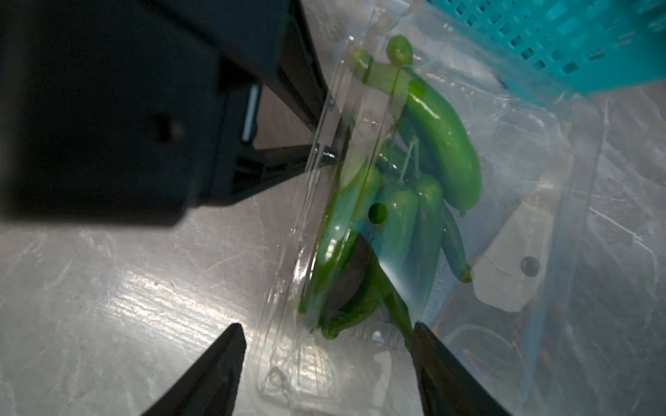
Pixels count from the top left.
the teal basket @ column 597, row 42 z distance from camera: 127 millimeters
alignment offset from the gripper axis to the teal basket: 147 millimeters to the right, 104 millimeters up
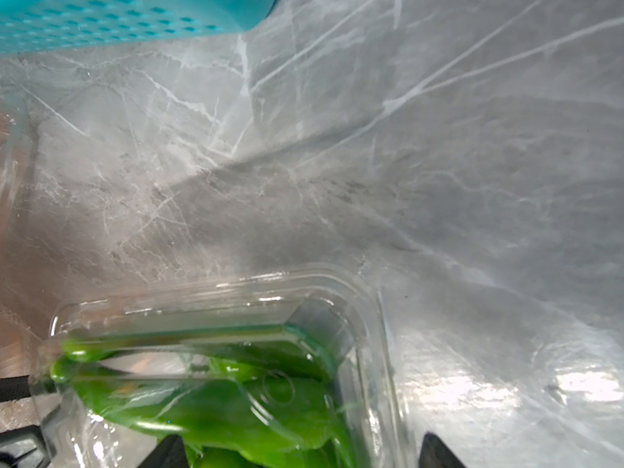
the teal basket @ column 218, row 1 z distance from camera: 108 millimeters
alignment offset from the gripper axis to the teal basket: 28 millimeters to the left, 110 millimeters up
